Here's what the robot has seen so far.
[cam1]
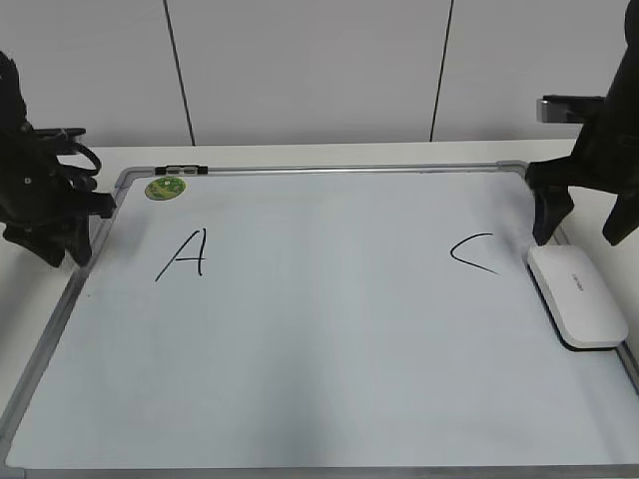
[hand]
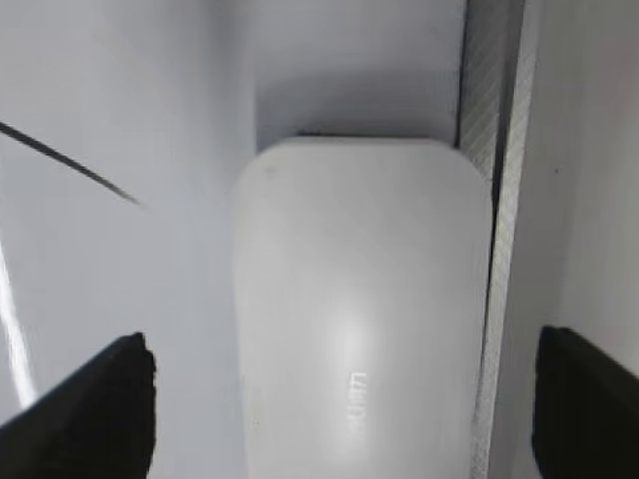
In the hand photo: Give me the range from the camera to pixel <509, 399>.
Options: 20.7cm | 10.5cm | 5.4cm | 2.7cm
20.7cm
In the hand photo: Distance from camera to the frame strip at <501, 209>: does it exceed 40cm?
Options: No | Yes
No
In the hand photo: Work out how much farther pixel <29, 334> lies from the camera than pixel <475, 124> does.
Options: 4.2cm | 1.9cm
4.2cm
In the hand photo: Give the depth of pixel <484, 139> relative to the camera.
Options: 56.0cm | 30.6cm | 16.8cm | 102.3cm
16.8cm
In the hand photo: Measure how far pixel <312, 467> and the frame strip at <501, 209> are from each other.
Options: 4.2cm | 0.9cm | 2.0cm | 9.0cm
9.0cm
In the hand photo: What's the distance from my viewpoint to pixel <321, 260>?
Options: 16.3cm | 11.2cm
16.3cm
